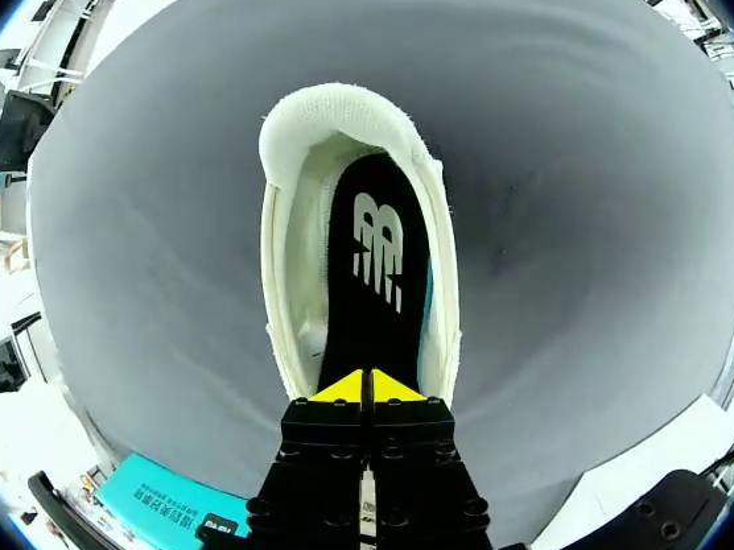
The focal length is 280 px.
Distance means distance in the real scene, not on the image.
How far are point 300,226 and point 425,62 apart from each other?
0.488 ft

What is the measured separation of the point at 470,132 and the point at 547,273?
116 millimetres

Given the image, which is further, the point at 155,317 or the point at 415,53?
the point at 155,317

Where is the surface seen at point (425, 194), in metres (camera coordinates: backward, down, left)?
(-0.094, -0.028, -0.021)

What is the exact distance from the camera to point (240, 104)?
0.170 m

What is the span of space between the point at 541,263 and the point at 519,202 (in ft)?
0.157

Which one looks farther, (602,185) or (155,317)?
(155,317)

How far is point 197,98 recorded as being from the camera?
0.559 feet

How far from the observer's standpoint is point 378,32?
0.483ft

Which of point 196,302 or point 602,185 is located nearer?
point 602,185

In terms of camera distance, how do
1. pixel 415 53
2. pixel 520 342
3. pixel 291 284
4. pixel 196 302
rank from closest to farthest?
pixel 291 284 → pixel 415 53 → pixel 520 342 → pixel 196 302

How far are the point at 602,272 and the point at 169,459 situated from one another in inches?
24.36

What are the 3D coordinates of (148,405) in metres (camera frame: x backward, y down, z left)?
(-0.264, 0.183, 0.300)

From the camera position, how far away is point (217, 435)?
0.252 metres

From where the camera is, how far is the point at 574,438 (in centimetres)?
21.0

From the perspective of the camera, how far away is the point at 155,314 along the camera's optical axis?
222 mm

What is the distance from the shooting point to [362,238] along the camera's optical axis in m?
0.137

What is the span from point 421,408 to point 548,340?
16.4cm

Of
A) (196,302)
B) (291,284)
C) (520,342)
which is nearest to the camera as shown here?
(291,284)

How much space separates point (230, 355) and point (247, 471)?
0.186 m

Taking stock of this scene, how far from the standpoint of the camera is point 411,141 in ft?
0.259

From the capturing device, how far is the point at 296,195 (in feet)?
0.361

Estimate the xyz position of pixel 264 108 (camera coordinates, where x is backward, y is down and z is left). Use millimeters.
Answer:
(-169, -122, 76)
